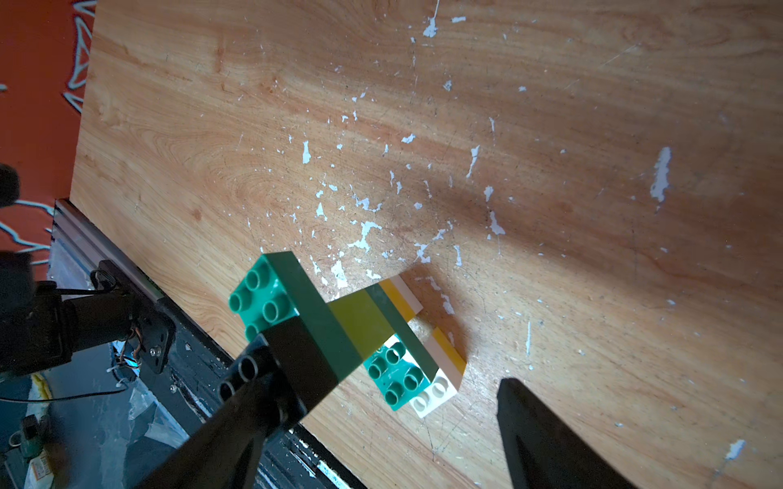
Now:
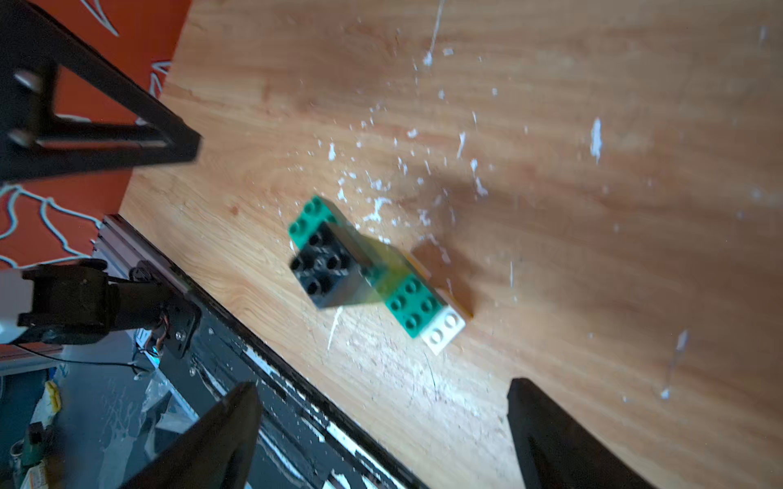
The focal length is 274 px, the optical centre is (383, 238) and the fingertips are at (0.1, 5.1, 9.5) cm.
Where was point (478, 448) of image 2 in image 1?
out of view
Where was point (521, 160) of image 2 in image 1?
[552, 194]
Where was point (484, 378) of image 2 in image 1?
[486, 449]
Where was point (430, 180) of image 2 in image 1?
[430, 206]
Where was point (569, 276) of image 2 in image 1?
[602, 352]
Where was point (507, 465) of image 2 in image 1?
out of view
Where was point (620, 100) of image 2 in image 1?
[705, 123]
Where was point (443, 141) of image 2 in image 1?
[449, 154]
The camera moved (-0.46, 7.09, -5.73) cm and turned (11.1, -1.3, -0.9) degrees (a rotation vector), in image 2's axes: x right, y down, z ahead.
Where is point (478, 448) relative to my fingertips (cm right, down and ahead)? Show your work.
Match in image 1: out of view, so can't triangulate
Depth by eye: about 21.4 cm
Right of the camera: about 7.4 cm
Down from the camera: about 15.4 cm
From the fingertips = (right, down, depth) - fingertips = (7.4, 15.4, 21.4) - (0.1, 5.1, 9.5) = (7.3, 10.3, 11.9) cm
Between the fingers? no
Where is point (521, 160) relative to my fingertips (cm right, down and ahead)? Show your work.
Match in image 1: (552, 194)
Lens distortion: small
With the camera's turn undone = (552, 194) rotated by (-11.1, 1.3, 0.9) degrees = (559, 250)
Shift in y = 250 - 160 = 90 px
Pixels from centre = 250 - 238 = 12 px
Depth = (focal length * move down - pixels from centre * move ahead) / shift = (274 * 7.09 - 12 * (-5.73)) / 90 = (1942.66 - (-68.76)) / 90 = 2011.42 / 90 = 22.3 cm
Right of the camera: about 11.3 cm
Down from the camera: about -5.9 cm
From the fingertips = (right, down, depth) - fingertips = (11.3, -5.9, 22.3) - (0.1, 5.1, 9.5) = (11.2, -11.0, 12.8) cm
Between the fingers? no
